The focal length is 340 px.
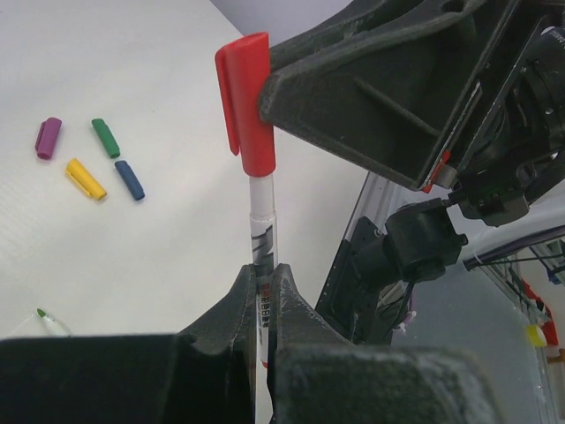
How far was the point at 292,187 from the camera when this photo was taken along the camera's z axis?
1.638 ft

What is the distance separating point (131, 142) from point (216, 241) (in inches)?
5.47

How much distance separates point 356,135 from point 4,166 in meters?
0.300

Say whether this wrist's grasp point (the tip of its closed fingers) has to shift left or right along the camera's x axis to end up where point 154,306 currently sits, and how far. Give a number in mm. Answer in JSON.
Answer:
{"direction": "left", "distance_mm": 109}

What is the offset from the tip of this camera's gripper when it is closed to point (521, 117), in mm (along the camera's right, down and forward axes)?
(149, -83, 56)

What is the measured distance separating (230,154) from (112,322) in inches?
9.89

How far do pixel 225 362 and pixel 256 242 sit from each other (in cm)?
8.4

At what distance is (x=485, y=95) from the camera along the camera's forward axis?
144 millimetres

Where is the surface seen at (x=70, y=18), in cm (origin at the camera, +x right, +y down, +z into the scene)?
(-24.8, -22.5, 38.7)

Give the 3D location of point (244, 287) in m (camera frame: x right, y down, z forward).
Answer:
(-0.014, 0.024, 0.116)

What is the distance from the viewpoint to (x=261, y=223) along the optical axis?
0.127 m

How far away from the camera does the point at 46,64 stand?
0.342m

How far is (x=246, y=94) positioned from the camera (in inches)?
3.67

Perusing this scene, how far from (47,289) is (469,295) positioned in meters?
0.714

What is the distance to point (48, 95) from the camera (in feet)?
1.077

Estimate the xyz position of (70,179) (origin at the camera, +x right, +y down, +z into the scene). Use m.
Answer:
(-0.195, -0.032, 0.305)

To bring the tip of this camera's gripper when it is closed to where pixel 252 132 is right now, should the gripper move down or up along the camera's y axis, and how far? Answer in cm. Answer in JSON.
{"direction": "up", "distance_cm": 4.9}

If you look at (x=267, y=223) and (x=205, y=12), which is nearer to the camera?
(x=267, y=223)

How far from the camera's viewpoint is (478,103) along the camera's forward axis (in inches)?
5.70

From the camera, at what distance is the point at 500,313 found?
758mm

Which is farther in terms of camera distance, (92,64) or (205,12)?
(205,12)

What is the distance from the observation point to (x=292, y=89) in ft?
0.310

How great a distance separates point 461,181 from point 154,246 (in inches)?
10.72

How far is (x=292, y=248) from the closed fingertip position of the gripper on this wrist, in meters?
0.294

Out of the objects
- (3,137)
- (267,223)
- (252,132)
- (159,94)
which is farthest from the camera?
(159,94)

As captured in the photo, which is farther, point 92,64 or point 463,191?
point 92,64

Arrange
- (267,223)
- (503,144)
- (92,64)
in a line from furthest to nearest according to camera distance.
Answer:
(92,64) → (503,144) → (267,223)
